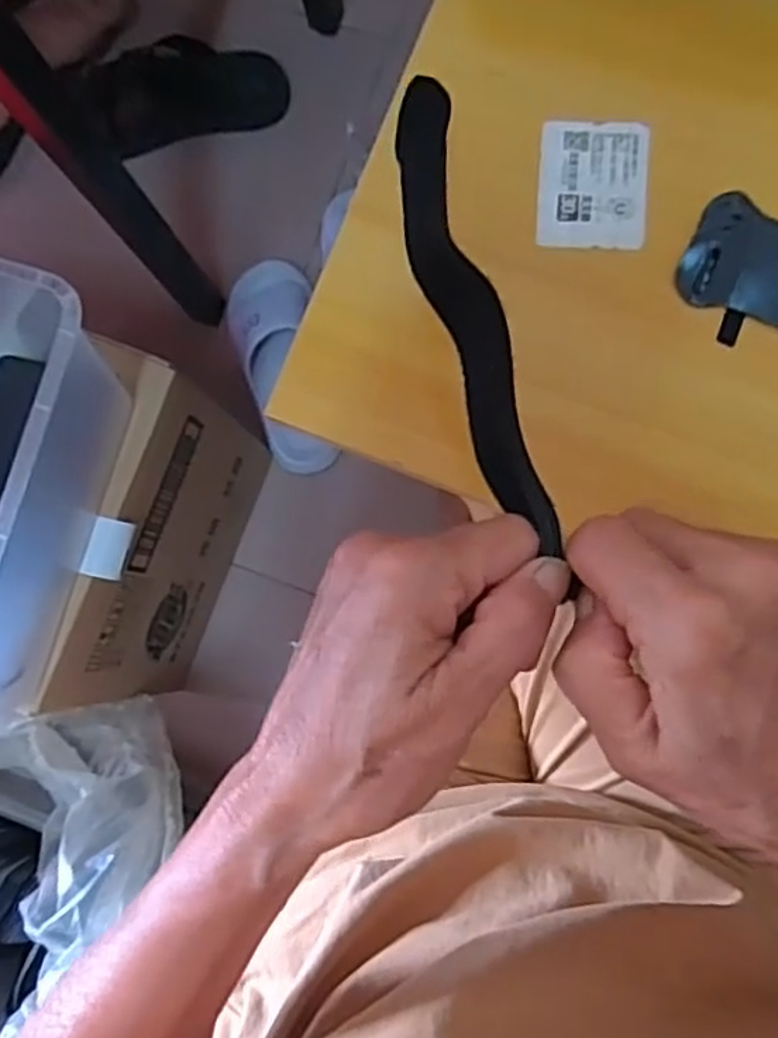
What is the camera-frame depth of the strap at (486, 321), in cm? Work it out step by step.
Edges: (417, 76), (541, 556)
True size parallel to the image plane ≈ 16.3 cm
Size in pixels = √((541 - 417)² + (556 - 76)²) = 496 px
Focal length ≈ 820 px
Distance = focal length · true size / size in pixels = 820 · 16.3 / 496 = 26.9 cm
